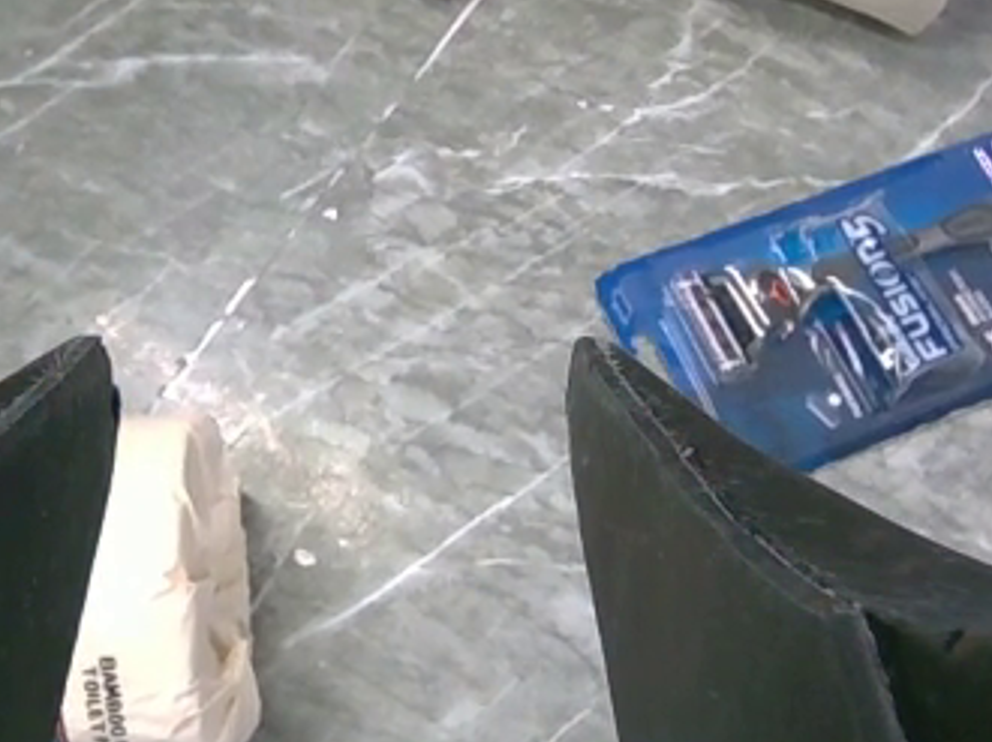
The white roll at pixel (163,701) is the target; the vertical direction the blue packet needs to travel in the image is down.
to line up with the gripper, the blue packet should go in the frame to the left.
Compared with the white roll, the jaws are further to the right in the image.
